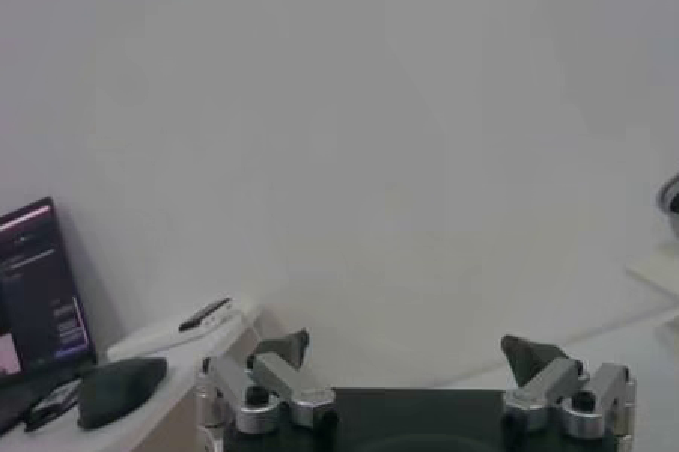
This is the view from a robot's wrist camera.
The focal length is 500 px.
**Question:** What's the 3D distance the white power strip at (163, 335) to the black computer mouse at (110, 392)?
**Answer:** about 19.5 cm

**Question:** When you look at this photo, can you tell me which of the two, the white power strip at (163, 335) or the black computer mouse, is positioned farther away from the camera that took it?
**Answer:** the white power strip

